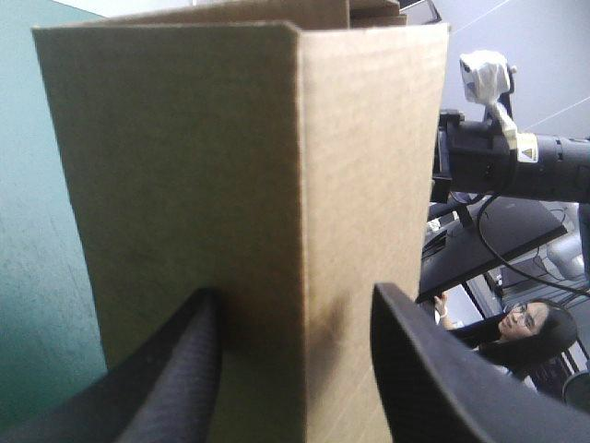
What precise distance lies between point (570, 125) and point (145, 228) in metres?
2.746

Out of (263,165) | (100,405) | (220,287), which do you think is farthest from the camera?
(220,287)

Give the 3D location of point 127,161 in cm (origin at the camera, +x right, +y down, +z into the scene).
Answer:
(-4.1, -0.9, 11.4)

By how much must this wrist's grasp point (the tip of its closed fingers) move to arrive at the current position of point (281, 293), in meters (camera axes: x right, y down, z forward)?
(-0.004, -0.010, -0.016)

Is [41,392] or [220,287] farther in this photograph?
[41,392]

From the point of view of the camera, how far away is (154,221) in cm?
11.9

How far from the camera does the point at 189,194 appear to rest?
0.108m

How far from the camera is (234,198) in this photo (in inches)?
3.96

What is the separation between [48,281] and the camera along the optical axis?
16.27 inches

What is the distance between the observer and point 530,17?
2.461m

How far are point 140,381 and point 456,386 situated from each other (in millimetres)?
50

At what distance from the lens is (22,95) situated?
1.605ft

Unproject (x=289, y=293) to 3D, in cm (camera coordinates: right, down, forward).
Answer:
(-0.1, 2.2, 10.3)

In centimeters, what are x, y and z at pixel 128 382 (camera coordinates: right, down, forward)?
(-2.7, 3.0, 7.5)

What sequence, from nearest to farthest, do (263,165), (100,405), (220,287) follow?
1. (100,405)
2. (263,165)
3. (220,287)

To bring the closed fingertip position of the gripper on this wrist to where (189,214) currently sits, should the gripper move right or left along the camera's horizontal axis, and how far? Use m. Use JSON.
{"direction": "left", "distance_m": 0.026}

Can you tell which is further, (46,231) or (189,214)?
(46,231)

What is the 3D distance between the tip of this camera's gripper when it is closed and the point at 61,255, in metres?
0.386

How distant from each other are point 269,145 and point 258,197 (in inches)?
0.51

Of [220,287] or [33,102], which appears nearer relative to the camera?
[220,287]

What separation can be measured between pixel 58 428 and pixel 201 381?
3.8 centimetres

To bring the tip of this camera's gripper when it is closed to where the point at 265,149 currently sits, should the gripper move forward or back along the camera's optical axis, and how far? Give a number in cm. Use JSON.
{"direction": "back", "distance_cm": 2.9}

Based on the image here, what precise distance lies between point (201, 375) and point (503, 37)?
282.9cm

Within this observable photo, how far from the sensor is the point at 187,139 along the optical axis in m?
0.101

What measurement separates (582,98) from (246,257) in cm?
278.1

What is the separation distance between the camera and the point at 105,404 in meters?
0.069

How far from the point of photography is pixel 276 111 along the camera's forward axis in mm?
86
